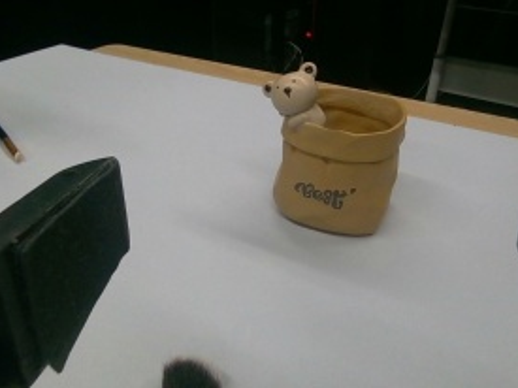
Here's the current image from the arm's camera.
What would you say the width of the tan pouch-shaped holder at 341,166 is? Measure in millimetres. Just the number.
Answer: 71
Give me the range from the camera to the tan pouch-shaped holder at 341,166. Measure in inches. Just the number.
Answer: 9.4
